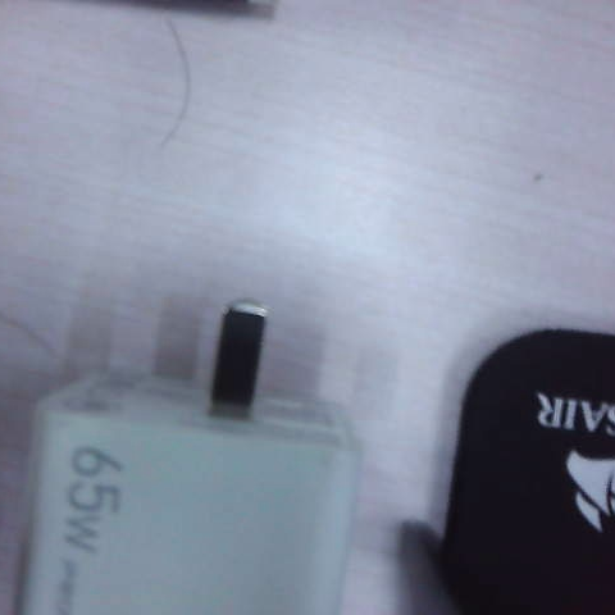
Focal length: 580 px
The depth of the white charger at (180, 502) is 78 millimeters.
